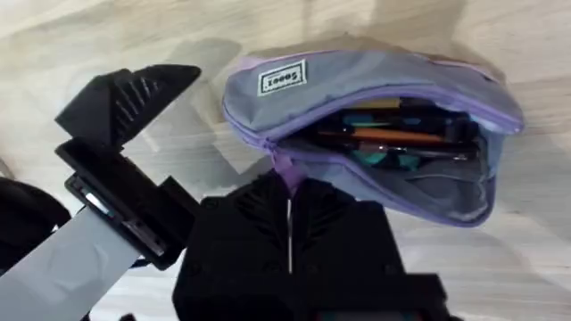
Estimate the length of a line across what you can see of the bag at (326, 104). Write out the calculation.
Real size ≈ 20.9 cm
Edge pixels: (231, 76), (499, 157)
Size in the image = √((499 - 231)² + (157 - 76)²) = 280 px
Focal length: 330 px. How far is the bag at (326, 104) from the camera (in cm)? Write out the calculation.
Distance = focal length × real size / size in the image = 330 × 20.9 / 280 = 24.6 cm
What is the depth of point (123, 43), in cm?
33.5
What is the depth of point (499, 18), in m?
0.233
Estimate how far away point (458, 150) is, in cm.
22.9
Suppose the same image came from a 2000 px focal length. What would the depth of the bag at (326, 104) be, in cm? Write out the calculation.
Distance = focal length × real size / size in the image = 2000 × 20.9 / 280 = 149.3 cm
